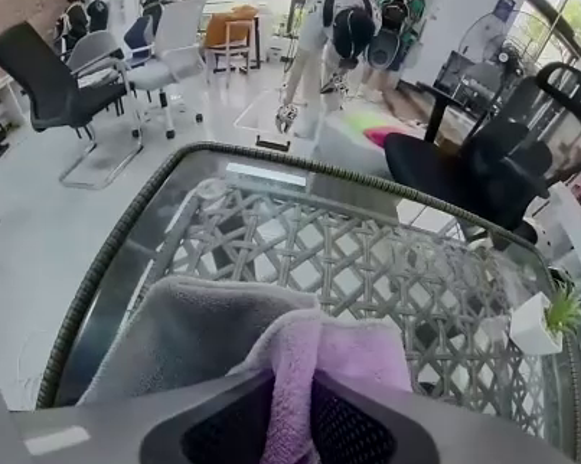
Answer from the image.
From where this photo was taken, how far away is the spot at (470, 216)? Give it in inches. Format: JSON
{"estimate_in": 10.4}
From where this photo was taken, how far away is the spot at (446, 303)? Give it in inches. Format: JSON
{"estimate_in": 7.3}
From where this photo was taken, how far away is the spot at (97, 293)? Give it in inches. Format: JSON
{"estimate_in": 5.5}
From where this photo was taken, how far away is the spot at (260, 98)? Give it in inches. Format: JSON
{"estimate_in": 55.4}
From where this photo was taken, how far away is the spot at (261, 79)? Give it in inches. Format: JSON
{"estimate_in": 99.1}
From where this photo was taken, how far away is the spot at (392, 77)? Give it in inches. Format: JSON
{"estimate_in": 107.8}
